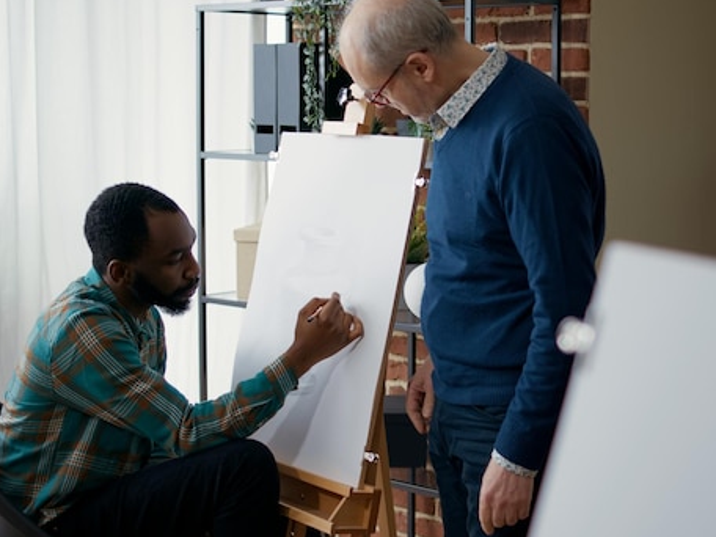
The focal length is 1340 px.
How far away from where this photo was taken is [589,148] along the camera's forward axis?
1931mm

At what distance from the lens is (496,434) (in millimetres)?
2045

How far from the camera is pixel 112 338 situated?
2.46 metres

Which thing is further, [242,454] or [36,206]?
[36,206]

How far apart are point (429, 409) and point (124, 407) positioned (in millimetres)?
560

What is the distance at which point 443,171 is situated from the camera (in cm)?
204

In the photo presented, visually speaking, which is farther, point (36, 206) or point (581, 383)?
point (36, 206)

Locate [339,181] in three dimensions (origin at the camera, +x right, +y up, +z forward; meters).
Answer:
(-0.03, 0.17, 2.61)

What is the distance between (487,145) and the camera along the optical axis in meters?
1.93

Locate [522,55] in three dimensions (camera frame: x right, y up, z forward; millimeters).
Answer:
(389, 505, 3173)

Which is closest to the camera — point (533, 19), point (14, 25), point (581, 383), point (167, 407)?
point (581, 383)

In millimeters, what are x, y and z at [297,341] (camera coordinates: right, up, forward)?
(-114, -138, 2539)

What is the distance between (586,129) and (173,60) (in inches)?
115

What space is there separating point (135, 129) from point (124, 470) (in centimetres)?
229

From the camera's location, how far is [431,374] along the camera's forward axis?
7.69ft

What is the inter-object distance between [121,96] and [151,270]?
217cm

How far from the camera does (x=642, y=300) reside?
0.93 metres

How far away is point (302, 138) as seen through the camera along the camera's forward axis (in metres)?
2.72

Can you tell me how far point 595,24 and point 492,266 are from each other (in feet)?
4.31

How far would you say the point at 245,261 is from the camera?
136 inches

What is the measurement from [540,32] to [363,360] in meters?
1.05

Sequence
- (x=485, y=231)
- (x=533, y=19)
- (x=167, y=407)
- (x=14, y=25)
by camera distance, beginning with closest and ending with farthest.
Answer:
(x=485, y=231)
(x=167, y=407)
(x=533, y=19)
(x=14, y=25)

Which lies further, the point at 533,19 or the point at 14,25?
the point at 14,25
